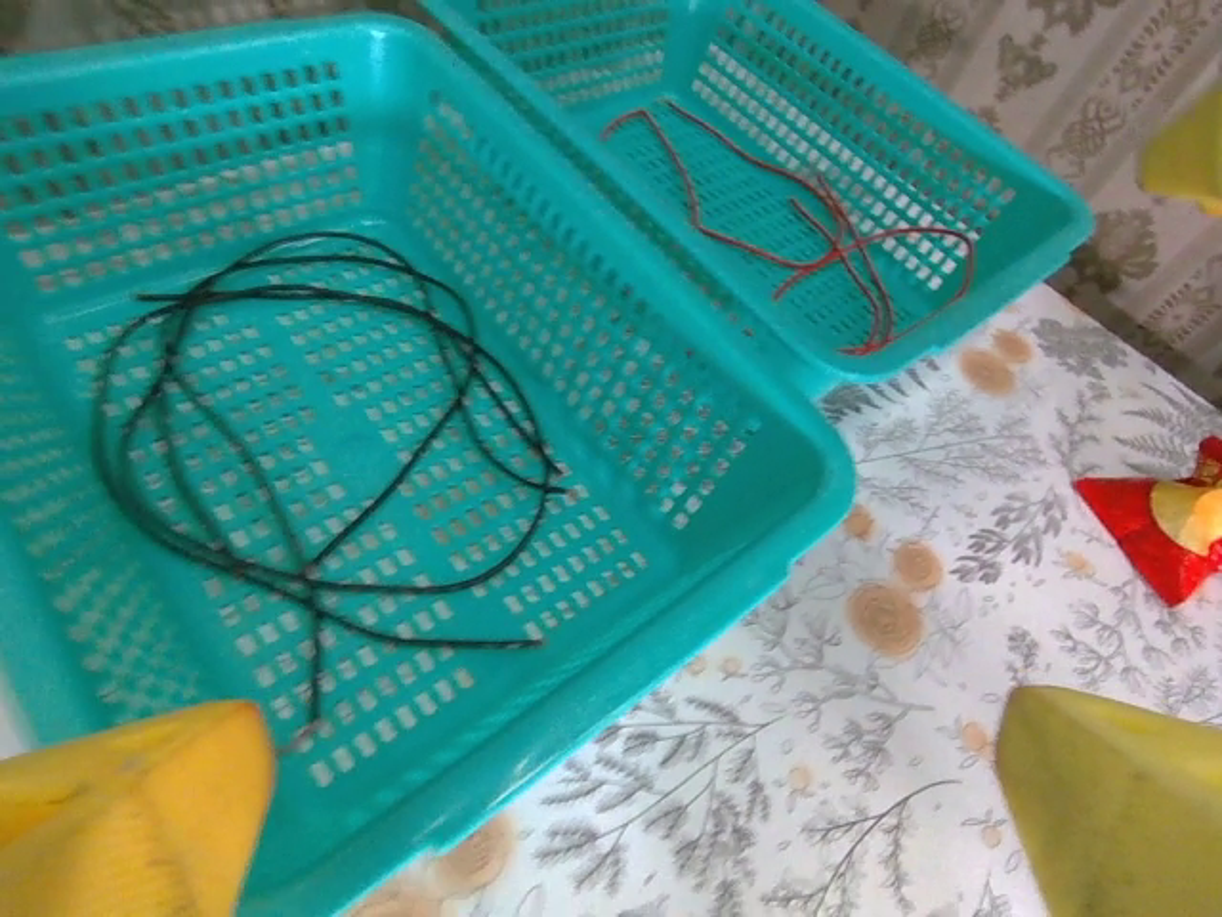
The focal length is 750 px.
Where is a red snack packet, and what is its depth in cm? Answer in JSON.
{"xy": [1165, 524], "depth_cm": 41.9}
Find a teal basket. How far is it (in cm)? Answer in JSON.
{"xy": [163, 153], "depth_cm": 35.5}
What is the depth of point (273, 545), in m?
0.322
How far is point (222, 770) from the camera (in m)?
0.086
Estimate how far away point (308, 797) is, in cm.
27.3
